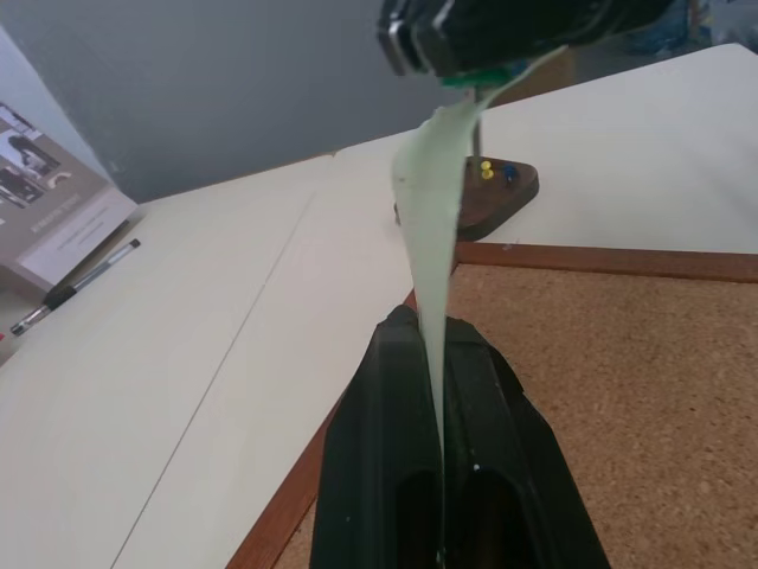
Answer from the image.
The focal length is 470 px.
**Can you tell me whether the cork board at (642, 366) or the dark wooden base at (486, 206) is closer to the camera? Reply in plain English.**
Of the cork board at (642, 366) and the dark wooden base at (486, 206), the lower depth value goes to the cork board.

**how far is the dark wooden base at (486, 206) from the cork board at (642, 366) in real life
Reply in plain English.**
The actual distance between the cork board at (642, 366) and the dark wooden base at (486, 206) is close to 162 mm.

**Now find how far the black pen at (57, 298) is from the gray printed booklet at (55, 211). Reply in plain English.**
The actual distance between the gray printed booklet at (55, 211) and the black pen at (57, 298) is close to 130 mm.

